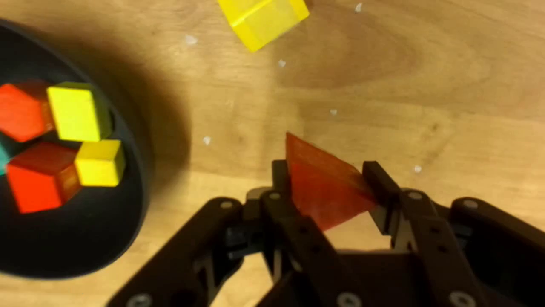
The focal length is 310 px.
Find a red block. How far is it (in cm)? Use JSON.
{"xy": [326, 187], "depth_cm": 14.4}
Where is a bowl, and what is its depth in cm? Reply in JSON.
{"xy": [85, 239], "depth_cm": 23.6}
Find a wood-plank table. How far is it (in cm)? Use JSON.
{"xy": [468, 140], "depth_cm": 23.7}
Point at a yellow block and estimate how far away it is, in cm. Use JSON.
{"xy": [263, 21], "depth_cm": 17.9}
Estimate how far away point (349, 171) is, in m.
0.161
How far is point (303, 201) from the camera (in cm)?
14.7
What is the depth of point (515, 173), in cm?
24.7
